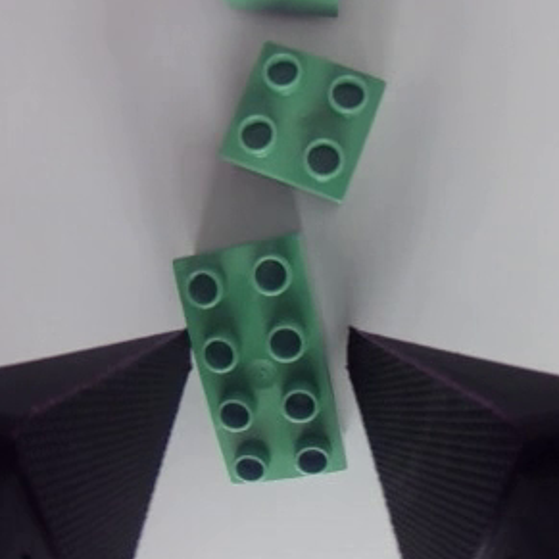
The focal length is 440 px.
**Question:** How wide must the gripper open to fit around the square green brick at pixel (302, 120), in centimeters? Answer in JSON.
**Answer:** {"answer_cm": 3.0}

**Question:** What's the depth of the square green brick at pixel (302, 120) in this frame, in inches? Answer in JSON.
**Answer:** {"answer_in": 3.9}

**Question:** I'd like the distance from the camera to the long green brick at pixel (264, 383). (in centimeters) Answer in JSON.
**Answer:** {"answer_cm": 9.9}

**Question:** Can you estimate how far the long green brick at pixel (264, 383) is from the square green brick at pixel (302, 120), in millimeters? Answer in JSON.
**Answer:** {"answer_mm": 62}

